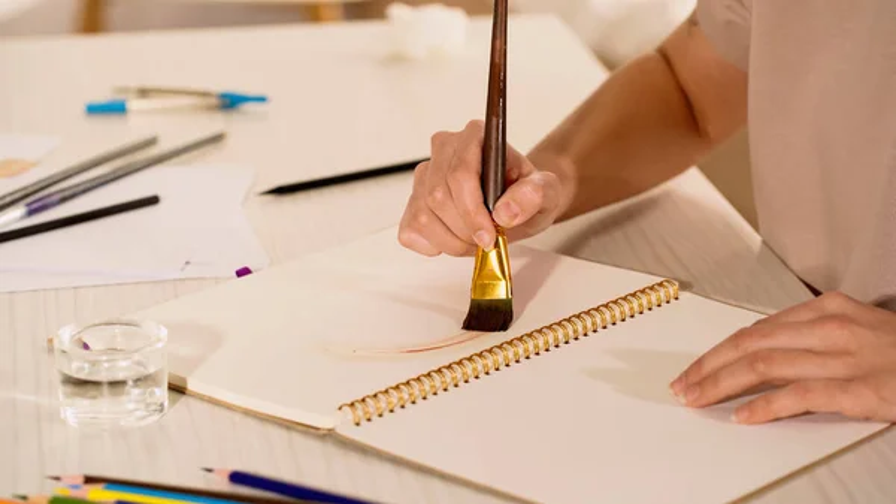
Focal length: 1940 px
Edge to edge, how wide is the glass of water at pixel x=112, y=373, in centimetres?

About 5 centimetres

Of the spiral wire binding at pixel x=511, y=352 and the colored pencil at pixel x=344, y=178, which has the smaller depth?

The spiral wire binding

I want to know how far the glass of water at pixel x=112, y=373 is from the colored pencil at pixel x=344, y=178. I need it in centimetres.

About 38 centimetres

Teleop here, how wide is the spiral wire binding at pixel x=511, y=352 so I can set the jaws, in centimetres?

About 1 centimetre

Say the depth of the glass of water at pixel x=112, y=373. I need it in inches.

About 38 inches

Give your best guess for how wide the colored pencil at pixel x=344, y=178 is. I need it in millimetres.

About 6 millimetres

